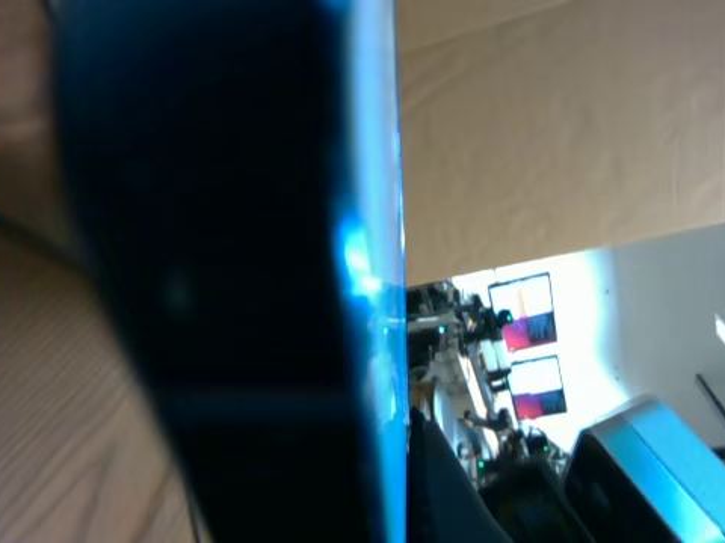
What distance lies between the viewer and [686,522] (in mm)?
101

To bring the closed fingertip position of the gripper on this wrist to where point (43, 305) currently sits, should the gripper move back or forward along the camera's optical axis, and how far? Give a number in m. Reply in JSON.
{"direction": "forward", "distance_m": 0.212}

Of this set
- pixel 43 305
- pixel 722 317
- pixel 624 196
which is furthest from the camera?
pixel 722 317

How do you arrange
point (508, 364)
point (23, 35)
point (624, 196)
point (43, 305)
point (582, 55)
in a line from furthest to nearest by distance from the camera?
point (508, 364) > point (624, 196) > point (582, 55) > point (23, 35) > point (43, 305)

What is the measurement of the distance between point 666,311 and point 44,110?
373.5 centimetres

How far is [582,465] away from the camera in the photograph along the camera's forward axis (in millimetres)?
128

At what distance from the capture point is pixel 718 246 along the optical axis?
10.173 ft

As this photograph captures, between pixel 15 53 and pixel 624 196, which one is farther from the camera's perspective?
pixel 624 196

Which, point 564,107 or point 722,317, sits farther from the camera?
point 722,317

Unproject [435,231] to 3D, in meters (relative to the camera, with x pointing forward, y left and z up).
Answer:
(0.913, -0.139, 0.075)

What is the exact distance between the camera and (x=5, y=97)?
0.315 meters

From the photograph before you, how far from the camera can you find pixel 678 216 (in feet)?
2.769

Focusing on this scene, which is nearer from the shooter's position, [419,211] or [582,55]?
[582,55]

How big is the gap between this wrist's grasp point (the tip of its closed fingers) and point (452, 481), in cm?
2.8

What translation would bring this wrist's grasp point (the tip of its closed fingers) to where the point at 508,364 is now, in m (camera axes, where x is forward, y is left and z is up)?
(2.555, -0.799, -0.476)

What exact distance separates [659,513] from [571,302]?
11.191 feet

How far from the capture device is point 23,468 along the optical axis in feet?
0.900

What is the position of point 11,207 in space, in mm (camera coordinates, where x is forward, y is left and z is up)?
(303, 207, 38)

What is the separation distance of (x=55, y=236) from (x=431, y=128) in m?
0.635

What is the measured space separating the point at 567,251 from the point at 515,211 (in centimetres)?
12.9

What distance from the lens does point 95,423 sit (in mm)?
325

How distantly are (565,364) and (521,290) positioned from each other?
85.4cm

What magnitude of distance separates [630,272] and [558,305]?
0.523 m

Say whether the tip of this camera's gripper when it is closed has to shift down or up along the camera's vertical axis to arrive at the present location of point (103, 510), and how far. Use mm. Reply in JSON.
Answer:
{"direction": "down", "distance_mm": 116}

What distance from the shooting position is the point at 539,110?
79.6cm

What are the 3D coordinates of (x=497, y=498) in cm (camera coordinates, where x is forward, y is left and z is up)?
(16.9, -4.8, -8.0)

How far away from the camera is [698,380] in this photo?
3.447m
